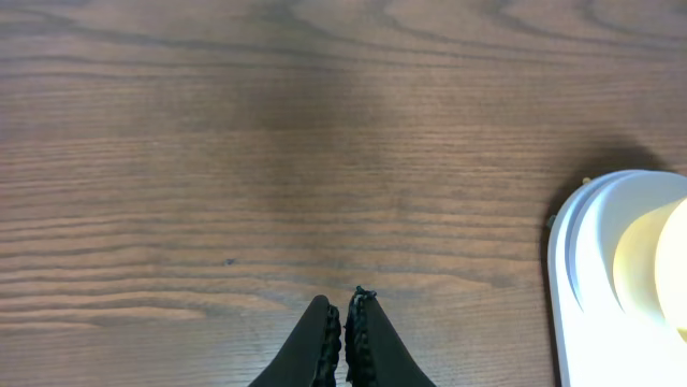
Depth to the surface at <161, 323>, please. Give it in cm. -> 25.1 cm
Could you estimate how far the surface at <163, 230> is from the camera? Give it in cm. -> 26.4 cm
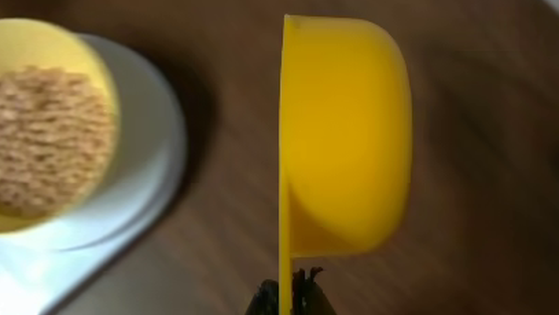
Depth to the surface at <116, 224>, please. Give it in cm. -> 27.5 cm
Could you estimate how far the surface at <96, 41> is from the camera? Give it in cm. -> 29.3 cm
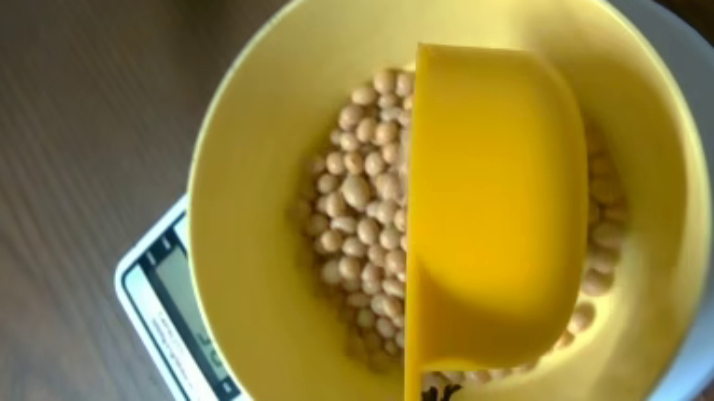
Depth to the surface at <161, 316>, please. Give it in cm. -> 24.1 cm
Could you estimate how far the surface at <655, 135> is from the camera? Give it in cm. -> 12.5 cm
